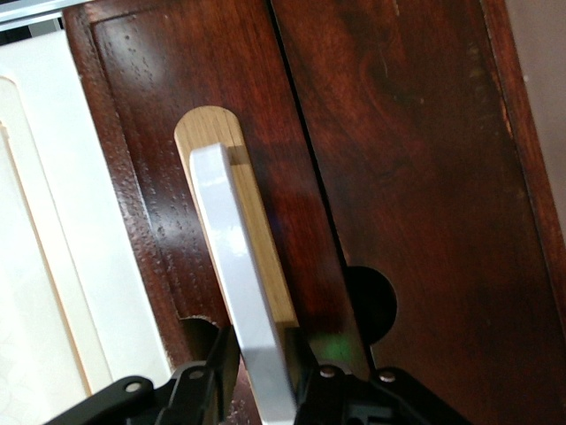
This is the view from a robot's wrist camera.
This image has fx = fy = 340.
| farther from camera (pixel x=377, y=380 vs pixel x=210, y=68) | pixel x=210, y=68 |
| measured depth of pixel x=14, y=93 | 16 cm |
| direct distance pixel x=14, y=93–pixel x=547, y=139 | 25 cm |
